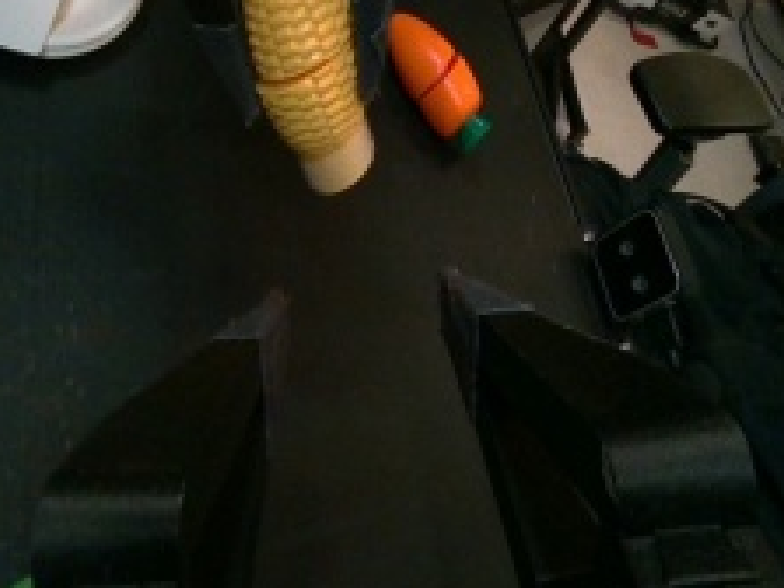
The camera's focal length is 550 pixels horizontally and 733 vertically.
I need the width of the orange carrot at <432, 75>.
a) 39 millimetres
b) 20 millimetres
a
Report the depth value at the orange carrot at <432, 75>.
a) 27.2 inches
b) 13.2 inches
b
